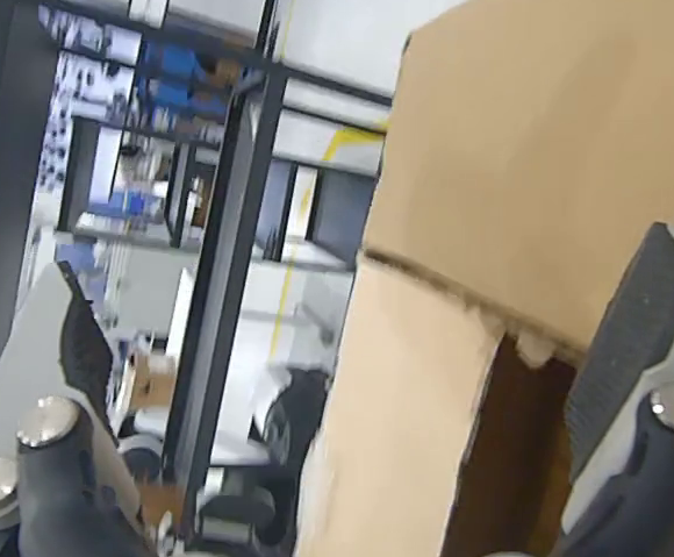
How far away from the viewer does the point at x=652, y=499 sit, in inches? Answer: 2.6 inches
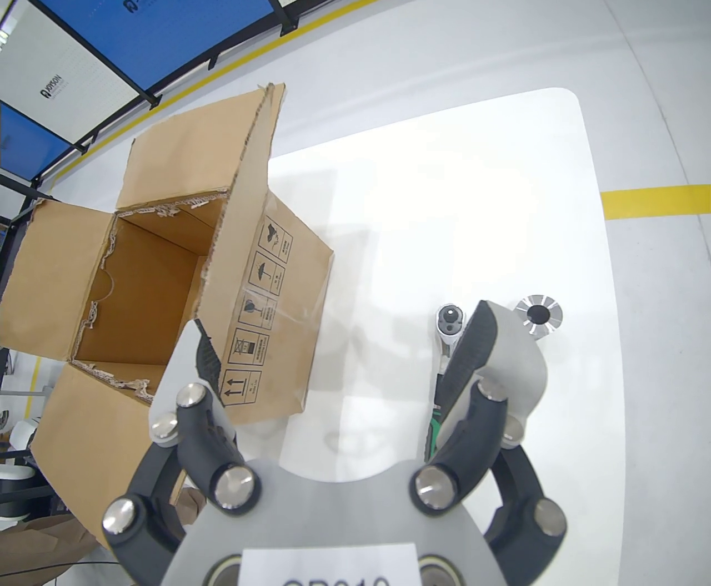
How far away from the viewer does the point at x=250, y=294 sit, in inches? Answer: 10.2 inches
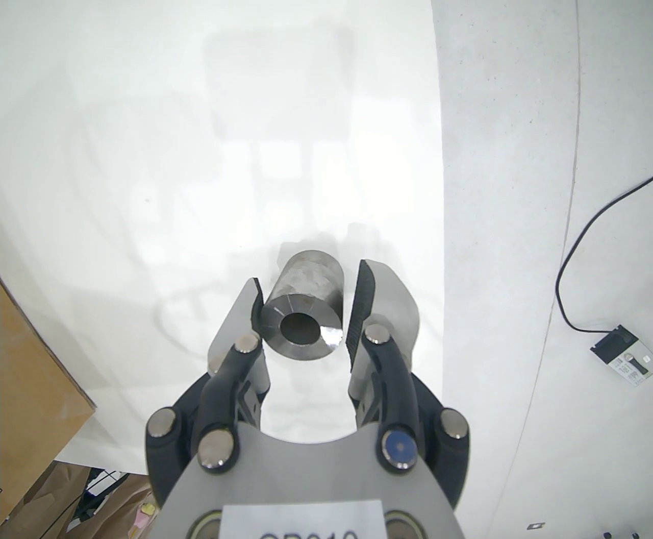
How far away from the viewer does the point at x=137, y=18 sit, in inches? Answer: 3.8 inches
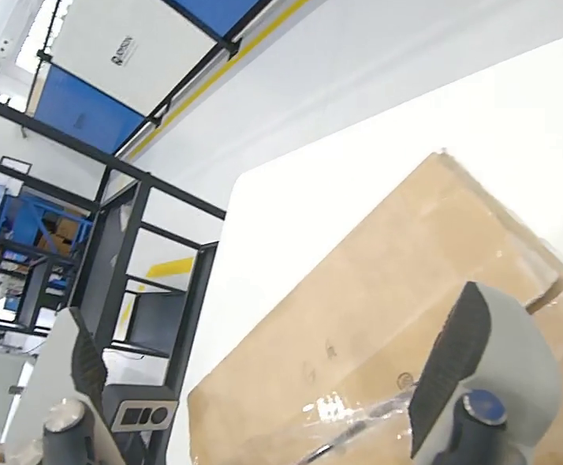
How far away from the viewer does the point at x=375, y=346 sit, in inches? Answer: 8.5 inches
